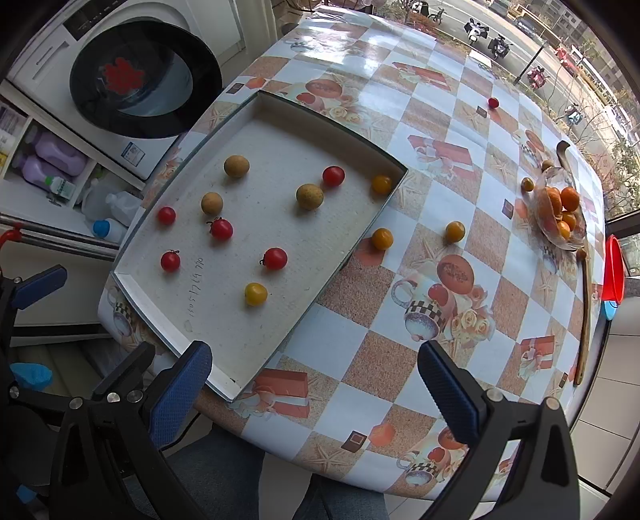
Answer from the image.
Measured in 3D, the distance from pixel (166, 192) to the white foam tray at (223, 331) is seventeen centimetres.
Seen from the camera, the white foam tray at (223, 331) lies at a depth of twenty-four centimetres.
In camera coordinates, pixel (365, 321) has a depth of twenty-four centimetres.
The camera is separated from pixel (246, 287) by twenty-three centimetres.
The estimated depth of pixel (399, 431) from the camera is twenty-two centimetres.
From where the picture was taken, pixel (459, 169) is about twenty-five centimetres away.
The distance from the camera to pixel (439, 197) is twenty-five centimetres.
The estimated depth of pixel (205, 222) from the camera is twenty-five centimetres.
